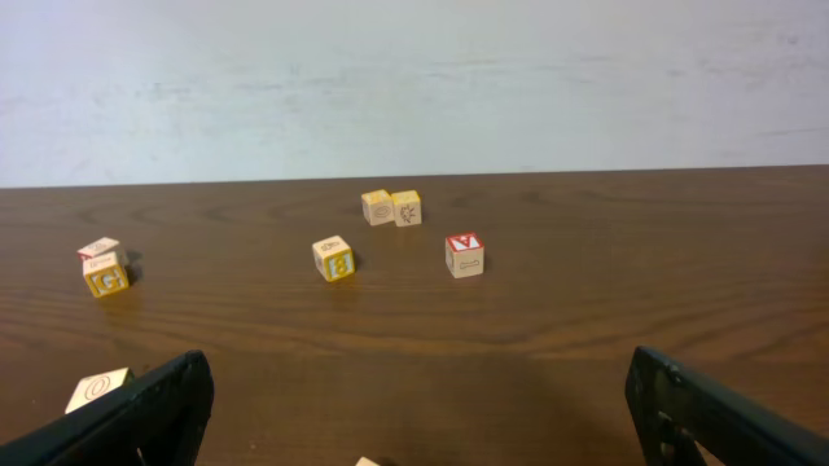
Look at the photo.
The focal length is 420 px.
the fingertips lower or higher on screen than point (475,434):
Higher
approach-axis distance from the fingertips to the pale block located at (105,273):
279 mm
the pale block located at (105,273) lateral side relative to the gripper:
Left
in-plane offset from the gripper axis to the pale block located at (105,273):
300 mm left, 136 mm down
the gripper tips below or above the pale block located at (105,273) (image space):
Below
